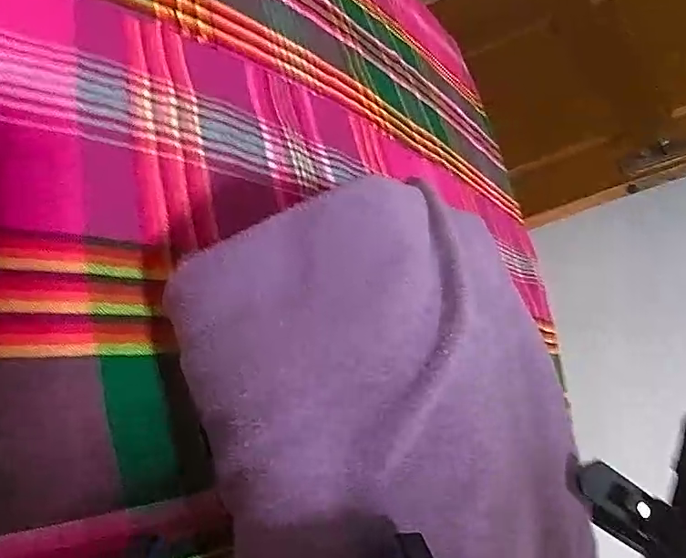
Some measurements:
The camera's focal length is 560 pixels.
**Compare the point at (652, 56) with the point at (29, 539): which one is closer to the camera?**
the point at (29, 539)

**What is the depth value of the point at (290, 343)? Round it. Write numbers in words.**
six inches

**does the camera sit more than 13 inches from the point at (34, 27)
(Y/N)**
N

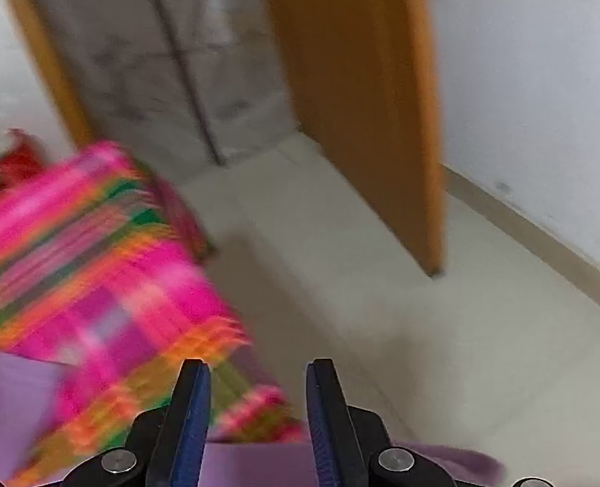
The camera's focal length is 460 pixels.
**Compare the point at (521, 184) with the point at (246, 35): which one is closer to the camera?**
the point at (521, 184)

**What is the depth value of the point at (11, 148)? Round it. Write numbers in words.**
forty-one inches

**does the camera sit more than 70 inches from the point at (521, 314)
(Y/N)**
N

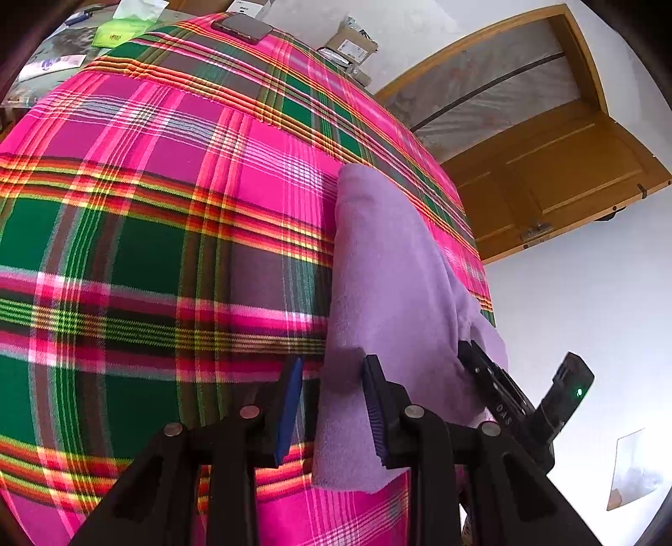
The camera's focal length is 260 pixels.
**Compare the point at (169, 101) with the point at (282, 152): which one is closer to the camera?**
the point at (169, 101)

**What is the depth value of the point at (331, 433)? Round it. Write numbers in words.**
five inches

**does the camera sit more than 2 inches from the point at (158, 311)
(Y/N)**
Y

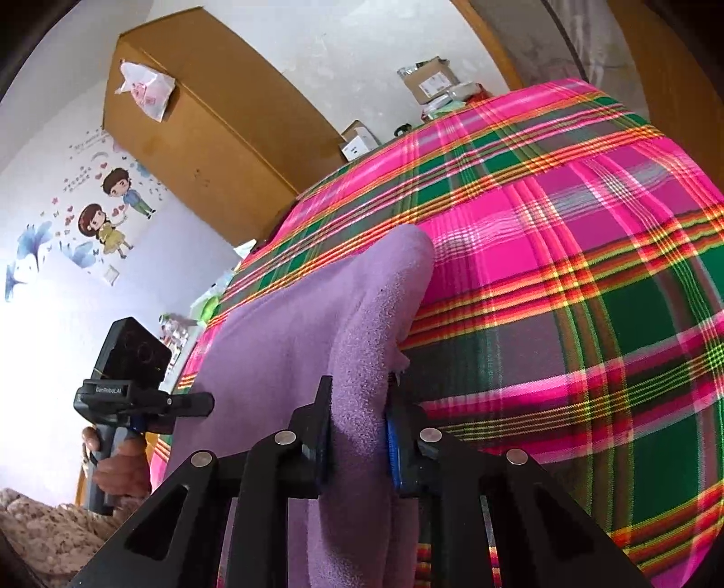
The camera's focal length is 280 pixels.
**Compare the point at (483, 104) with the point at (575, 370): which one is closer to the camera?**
the point at (575, 370)

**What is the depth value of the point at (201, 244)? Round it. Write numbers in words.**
sixty-two inches

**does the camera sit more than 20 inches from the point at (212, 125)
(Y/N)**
Y

